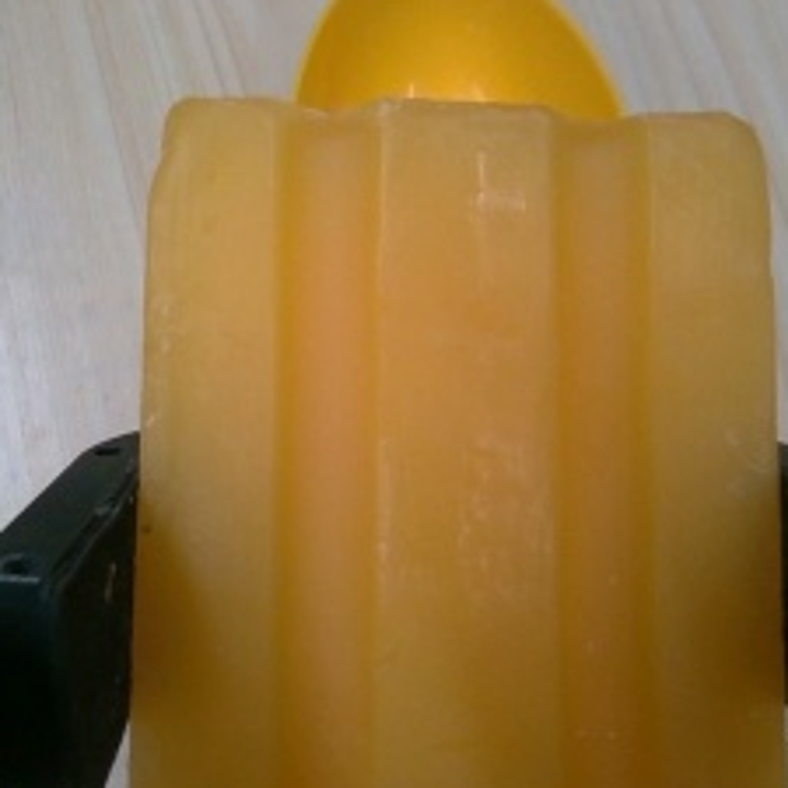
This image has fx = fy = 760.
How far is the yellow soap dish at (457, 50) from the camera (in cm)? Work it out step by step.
True span ≈ 6.5 cm
Edges: (311, 47), (598, 59)
Apparent span = √((598 - 311)² + (59 - 47)²) = 287 px
Distance from the camera = focal length · true span / apparent span = 760 · 6.5 / 287 = 17.2 cm
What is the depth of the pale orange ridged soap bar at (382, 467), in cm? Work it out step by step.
True span ≈ 6.5 cm
Edges: (141, 467), (775, 467)
Apparent span = 775 - 141 = 634 px
Distance from the camera = focal length · true span / apparent span = 760 · 6.5 / 634 = 7.8 cm
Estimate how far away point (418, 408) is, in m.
0.074
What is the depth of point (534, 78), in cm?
17.4
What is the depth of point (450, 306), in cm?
7.5
